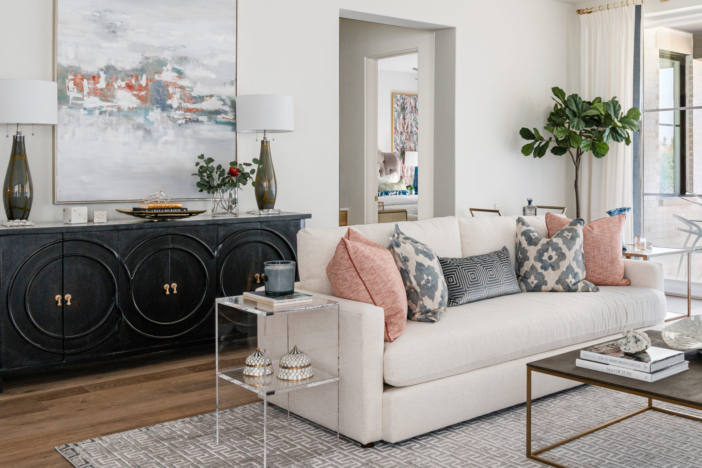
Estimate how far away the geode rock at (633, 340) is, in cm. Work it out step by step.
Edges: (616, 341), (651, 341)
True span ≈ 13.0 cm
Apparent span = 651 − 616 = 35 px
Focal length ≈ 710 px
Depth = focal length × true span ÷ apparent span = 710 × 13.0 ÷ 35 = 263.7 cm
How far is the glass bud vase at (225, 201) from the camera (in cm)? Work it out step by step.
Edges: (211, 198), (238, 198)
True span ≈ 17.9 cm
Apparent span = 238 − 211 = 27 px
Depth = focal length × true span ÷ apparent span = 710 × 17.9 ÷ 27 = 470.7 cm
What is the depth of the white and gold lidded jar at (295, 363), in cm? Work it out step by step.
Edges: (277, 372), (313, 372)
True span ≈ 14.5 cm
Apparent span = 313 − 277 = 36 px
Depth = focal length × true span ÷ apparent span = 710 × 14.5 ÷ 36 = 286.0 cm
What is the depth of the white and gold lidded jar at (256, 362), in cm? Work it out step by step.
Edges: (243, 369), (273, 369)
True span ≈ 12.3 cm
Apparent span = 273 − 243 = 30 px
Depth = focal length × true span ÷ apparent span = 710 × 12.3 ÷ 30 = 291.1 cm
